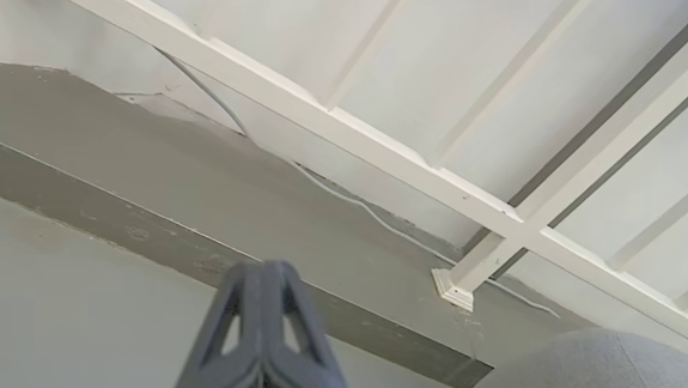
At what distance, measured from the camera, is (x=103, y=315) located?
598mm

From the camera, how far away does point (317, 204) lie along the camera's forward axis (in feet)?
3.08

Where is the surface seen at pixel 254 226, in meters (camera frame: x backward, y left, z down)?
(-0.775, 0.119, 0.044)

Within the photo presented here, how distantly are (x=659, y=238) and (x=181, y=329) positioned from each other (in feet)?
2.42

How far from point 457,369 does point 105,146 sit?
23.14 inches

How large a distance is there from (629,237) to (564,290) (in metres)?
0.17

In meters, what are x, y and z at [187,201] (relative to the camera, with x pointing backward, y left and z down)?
(-0.730, 0.199, 0.009)

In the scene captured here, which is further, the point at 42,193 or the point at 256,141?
the point at 256,141

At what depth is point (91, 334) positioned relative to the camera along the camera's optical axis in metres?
0.57

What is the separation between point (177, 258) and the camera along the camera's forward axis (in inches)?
27.82

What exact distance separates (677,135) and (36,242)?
0.92 m

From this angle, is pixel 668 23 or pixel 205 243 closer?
pixel 205 243

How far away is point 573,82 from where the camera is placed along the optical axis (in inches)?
38.74

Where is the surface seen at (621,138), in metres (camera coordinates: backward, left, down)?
(-0.864, -0.368, -0.072)

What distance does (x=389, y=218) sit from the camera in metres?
1.05

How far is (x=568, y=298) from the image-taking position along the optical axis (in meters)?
1.19

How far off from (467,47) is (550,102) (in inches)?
6.88

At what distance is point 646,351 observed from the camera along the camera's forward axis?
61.1 cm

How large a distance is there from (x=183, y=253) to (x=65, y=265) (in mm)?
145

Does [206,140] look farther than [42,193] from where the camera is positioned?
Yes

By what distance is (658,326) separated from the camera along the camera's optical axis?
1.11 metres
